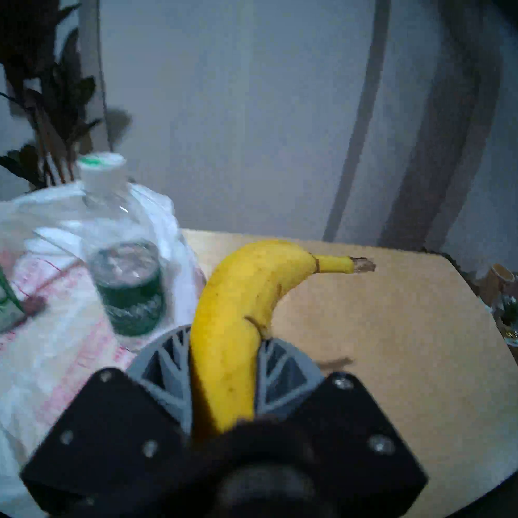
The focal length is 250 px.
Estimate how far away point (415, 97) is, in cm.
114.2
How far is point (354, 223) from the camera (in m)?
1.62
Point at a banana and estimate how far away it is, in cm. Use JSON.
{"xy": [240, 295], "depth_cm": 10.6}
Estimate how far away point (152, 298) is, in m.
0.21
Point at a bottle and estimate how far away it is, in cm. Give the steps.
Pixel: (120, 249)
Endpoints: (83, 252), (155, 235)
Size in pixels = √((155 - 83)² + (252 - 235)²) = 74 px
True size ≈ 5.5 cm
Distance = focal length × true size / size in pixels = 250 × 5.5 / 74 = 18.6 cm
